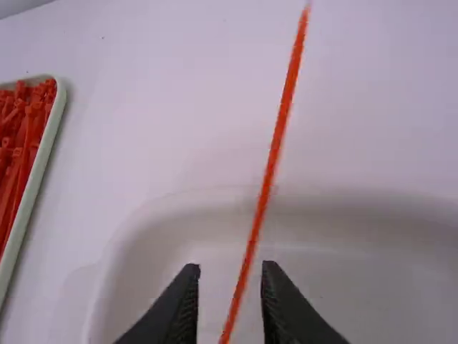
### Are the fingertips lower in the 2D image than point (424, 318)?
No

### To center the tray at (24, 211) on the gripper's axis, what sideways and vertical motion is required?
Left by 6.7 in, down by 2.1 in

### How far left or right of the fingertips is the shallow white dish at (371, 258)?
Right by 2.7 in

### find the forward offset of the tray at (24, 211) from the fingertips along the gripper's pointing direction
About 4.8 in

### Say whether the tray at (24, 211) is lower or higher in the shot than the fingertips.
Higher

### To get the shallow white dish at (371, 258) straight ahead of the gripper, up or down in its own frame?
Down

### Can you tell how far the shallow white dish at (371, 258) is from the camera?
About 5.4 in

